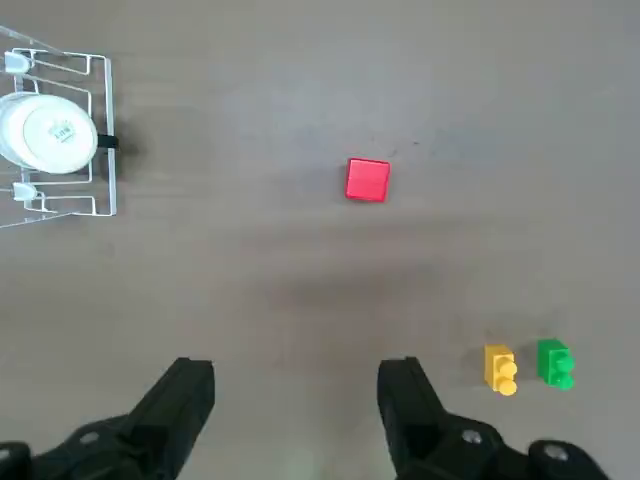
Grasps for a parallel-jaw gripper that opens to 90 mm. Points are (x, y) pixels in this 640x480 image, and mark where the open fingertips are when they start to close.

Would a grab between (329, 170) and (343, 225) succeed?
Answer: No

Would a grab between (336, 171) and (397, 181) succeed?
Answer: Yes

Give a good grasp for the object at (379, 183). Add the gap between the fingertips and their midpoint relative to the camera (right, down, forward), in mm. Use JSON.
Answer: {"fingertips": [[339, 176], [393, 182]], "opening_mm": 72, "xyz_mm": [58, -87, 521]}

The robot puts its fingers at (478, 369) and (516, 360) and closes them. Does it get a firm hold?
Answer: Yes

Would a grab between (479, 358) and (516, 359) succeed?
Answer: Yes

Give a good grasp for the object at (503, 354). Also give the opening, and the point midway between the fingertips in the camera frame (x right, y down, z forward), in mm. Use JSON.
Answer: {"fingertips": [[476, 367], [518, 367]], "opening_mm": 68, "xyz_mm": [278, 198, 615]}

